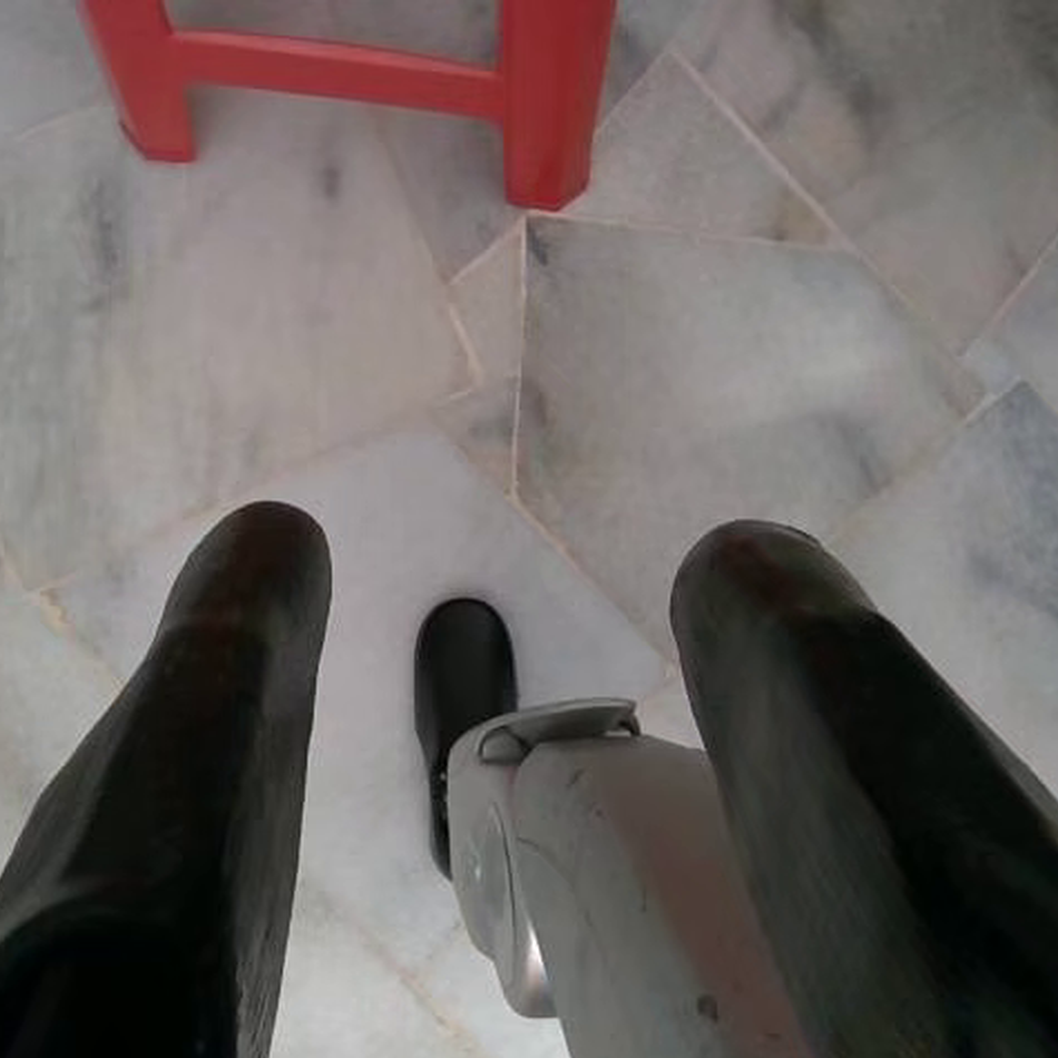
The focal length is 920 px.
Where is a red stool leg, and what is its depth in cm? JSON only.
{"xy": [553, 38], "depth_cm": 49.2}
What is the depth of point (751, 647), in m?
0.086
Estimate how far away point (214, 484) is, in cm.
66.7
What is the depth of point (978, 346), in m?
0.683
